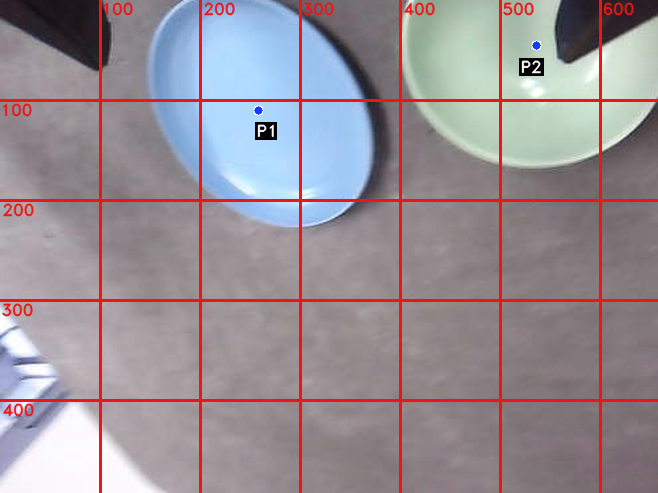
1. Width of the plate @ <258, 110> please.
19.9 cm
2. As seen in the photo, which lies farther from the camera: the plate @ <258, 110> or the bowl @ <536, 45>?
The plate
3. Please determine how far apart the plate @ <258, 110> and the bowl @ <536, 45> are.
22.2 cm
